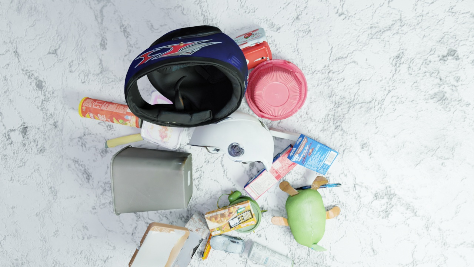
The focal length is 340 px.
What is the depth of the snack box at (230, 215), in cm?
108.6
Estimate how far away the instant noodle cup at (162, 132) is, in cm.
110.6
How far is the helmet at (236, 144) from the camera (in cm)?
100.2
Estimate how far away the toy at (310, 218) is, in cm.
107.3
